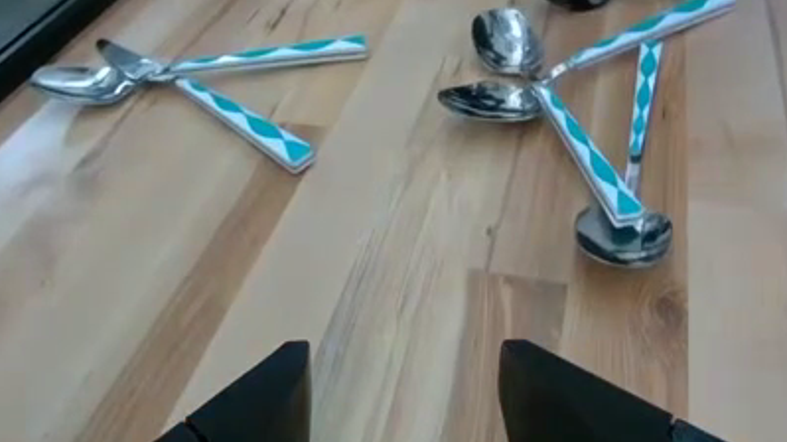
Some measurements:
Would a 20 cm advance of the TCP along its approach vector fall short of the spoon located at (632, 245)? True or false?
false
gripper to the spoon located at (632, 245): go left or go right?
right
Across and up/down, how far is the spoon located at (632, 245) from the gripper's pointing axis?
right: 9.7 cm / down: 2.2 cm
